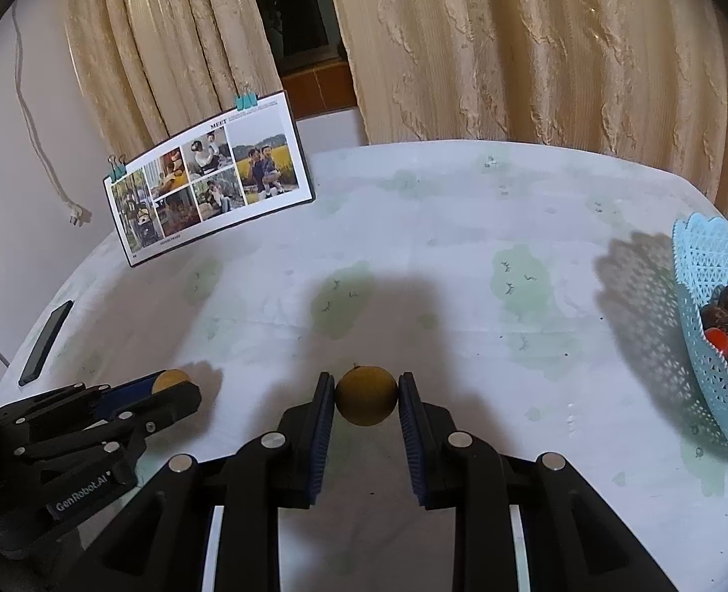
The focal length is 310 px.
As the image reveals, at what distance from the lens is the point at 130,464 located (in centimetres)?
8.2

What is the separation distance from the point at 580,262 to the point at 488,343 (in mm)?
114

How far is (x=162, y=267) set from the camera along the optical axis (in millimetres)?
334

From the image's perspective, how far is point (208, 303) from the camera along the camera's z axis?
24.8 centimetres

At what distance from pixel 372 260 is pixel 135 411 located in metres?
0.19

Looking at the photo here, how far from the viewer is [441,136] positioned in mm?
558

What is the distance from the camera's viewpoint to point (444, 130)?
540mm

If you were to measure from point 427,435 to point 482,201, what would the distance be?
0.26m

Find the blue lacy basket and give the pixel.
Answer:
(708,298)

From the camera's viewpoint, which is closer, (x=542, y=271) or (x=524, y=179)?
(x=542, y=271)

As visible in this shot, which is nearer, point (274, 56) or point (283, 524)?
point (283, 524)

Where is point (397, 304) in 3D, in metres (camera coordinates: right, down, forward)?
(0.022, 0.006, 0.201)

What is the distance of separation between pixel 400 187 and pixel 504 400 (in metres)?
0.26

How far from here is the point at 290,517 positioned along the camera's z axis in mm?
113

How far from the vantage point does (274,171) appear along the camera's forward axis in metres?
0.34

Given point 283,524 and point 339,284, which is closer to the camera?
point 283,524

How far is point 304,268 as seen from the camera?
0.833 feet

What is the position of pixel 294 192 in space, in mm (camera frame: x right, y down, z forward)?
(-83, -124, 351)
